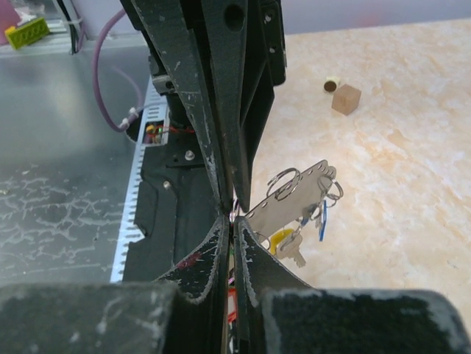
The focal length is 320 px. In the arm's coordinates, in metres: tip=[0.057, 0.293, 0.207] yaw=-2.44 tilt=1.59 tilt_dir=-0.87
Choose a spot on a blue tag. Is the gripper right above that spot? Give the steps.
Blue tag: at (324, 219)
Spot straight below the gripper: (233, 223)
Offset right in the picture ≈ 0.092 m
Offset up in the picture ≈ 0.125 m
Picture right, in the arm's axes = (cos(yaw), sin(yaw)) = (cos(-2.44), sin(-2.44)) = (-0.764, -0.645)
Picture up, in the arm's axes = (-sin(yaw), cos(yaw)) = (0.645, -0.764)
Move = offset right × picture right + offset up × picture up = 0.092 × (-0.764, -0.645) + 0.125 × (0.645, -0.764) = (0.010, -0.155) m
Target = tip + move = (0.057, 0.293) + (0.010, -0.155) = (0.067, 0.138) m
Distance to move = √(0.010² + (-0.155)²) = 0.155 m
Lined up (within 0.02 m)? 0.155 ≥ 0.02, so no
